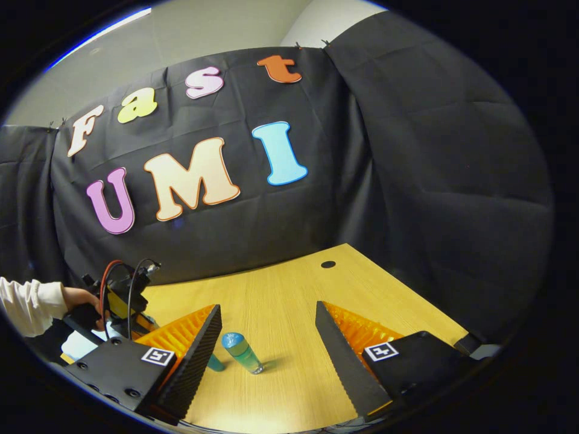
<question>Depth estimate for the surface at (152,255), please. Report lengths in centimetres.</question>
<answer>69.0</answer>
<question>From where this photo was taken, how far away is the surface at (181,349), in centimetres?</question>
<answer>6.9</answer>
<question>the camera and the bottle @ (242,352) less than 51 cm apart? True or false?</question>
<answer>true</answer>
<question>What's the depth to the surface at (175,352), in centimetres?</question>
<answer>6.4</answer>
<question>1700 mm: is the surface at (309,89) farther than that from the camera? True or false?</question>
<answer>false</answer>
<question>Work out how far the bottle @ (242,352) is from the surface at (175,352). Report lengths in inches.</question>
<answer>8.5</answer>
